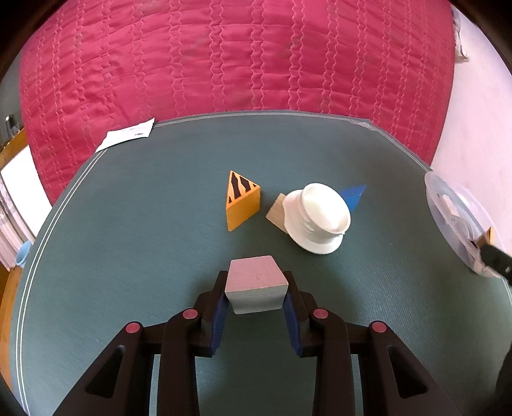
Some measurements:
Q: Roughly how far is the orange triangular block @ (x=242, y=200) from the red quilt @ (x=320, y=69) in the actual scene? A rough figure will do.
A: About 19 in
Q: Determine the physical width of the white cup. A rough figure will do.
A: About 2 in
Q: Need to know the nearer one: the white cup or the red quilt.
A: The white cup
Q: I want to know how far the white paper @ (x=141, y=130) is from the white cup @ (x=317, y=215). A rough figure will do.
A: About 17 in
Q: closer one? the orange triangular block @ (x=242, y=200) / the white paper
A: The orange triangular block
